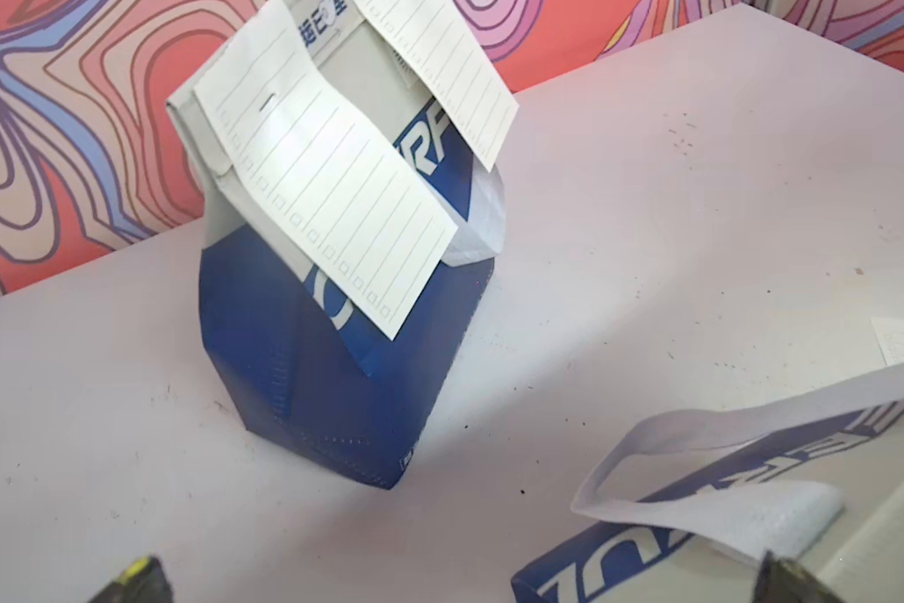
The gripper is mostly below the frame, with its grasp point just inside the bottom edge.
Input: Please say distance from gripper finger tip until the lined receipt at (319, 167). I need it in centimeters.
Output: 19.8
